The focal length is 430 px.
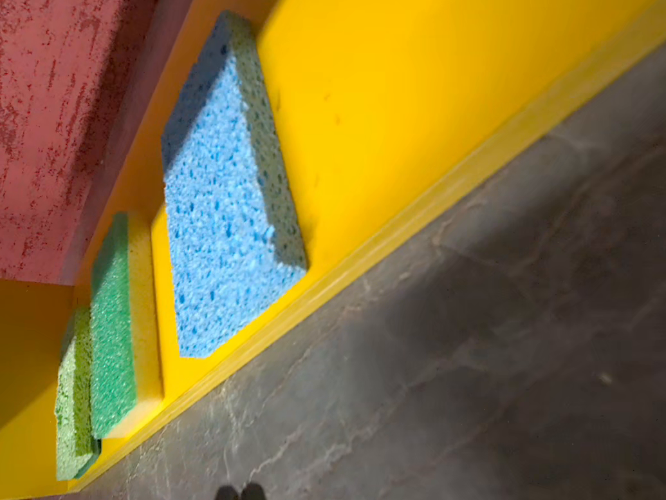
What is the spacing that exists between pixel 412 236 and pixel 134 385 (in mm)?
156

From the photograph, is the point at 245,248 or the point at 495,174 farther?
the point at 245,248

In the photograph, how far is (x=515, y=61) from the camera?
0.101m

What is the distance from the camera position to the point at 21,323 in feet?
1.241

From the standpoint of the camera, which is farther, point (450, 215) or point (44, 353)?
point (44, 353)

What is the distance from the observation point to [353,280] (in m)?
0.141

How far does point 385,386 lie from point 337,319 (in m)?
0.026

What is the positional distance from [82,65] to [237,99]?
1.118 feet

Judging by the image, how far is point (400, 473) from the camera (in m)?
0.120

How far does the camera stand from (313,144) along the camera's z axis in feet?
0.476

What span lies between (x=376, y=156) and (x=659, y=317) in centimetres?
6.6

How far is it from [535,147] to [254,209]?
2.99 inches

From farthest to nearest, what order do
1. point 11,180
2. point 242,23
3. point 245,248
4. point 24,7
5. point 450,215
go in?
point 11,180, point 24,7, point 242,23, point 245,248, point 450,215

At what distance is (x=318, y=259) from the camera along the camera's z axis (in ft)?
0.444

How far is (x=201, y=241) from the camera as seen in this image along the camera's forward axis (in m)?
0.166

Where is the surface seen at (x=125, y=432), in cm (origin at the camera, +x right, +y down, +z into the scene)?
(-12.2, 10.1, 23.2)

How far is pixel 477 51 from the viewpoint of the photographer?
10.8 centimetres

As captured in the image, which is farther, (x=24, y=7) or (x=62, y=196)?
(x=62, y=196)

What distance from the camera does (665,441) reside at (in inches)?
3.39

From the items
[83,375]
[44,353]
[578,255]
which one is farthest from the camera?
[44,353]

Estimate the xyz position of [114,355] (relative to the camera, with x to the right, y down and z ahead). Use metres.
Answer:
(-0.118, 0.054, 0.215)

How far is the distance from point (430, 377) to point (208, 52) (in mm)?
150

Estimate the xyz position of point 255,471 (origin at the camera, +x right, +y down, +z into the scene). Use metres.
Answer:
(-0.031, 0.081, 0.165)
